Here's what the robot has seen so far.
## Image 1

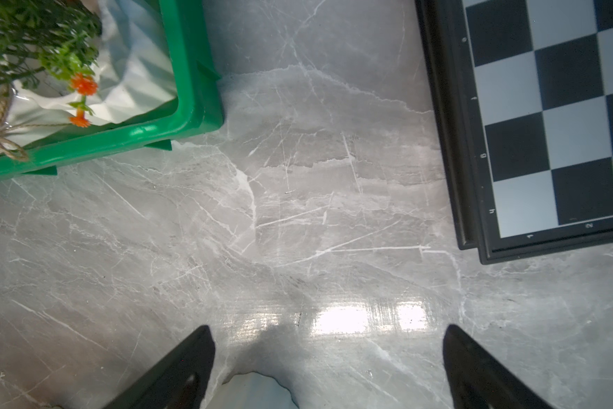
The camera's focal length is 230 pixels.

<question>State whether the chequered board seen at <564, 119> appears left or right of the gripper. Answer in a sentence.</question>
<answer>Relative to the end effector, the chequered board seen at <564, 119> falls on the right.</answer>
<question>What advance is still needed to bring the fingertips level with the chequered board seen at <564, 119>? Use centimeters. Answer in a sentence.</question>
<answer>Along the tool axis, the chequered board seen at <564, 119> sits beyond the tool tip by 9.5cm.</answer>
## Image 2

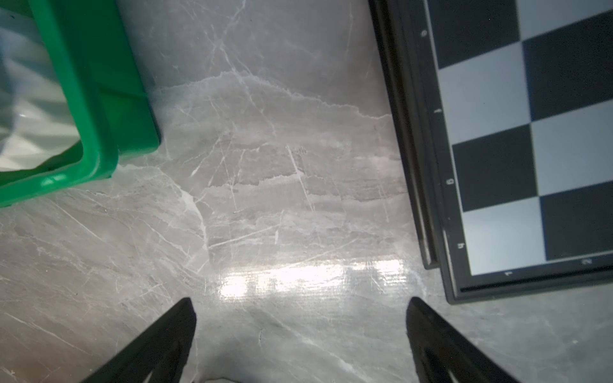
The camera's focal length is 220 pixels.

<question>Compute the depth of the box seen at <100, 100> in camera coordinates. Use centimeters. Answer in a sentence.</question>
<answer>The distance between the lens and the box seen at <100, 100> is 12.4cm.</answer>
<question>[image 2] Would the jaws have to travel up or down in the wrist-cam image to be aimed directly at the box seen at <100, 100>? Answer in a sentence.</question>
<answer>Per the wrist feed, pointing the jaws at the box seen at <100, 100> needs a move up.</answer>
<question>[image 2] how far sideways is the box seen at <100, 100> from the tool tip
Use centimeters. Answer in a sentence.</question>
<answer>The lateral shift required before the jaws line up with the box seen at <100, 100> is 11.7cm to the left.</answer>
